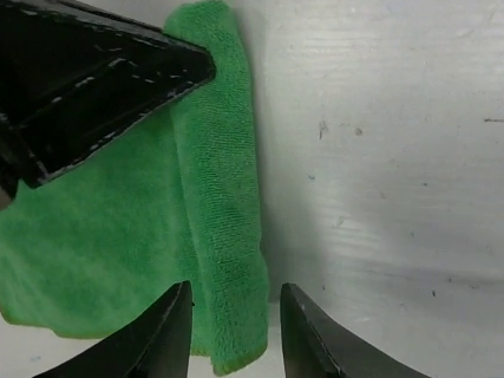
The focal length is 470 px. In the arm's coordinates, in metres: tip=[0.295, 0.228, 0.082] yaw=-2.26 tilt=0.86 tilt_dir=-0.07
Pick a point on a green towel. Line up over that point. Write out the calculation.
Green towel: pixel (157, 212)
Going straight down, the gripper lands at: (321, 252)
Offset right in the picture ≈ -0.078 m
Offset up in the picture ≈ 0.013 m
Picture right, in the arm's axes = (cos(yaw), sin(yaw)) = (cos(-2.26), sin(-2.26)) = (-0.636, -0.772)
Picture up, in the arm's axes = (-sin(yaw), cos(yaw)) = (0.772, -0.636)
Move = offset right × picture right + offset up × picture up = -0.078 × (-0.636, -0.772) + 0.013 × (0.772, -0.636) = (0.060, 0.052) m
Goal = tip + move = (0.295, 0.228) + (0.060, 0.052) = (0.355, 0.280) m
Length of the move = √(0.060² + 0.052²) = 0.079 m
Lined up to begin with (within 0.02 m)? 0.079 ≥ 0.02, so no
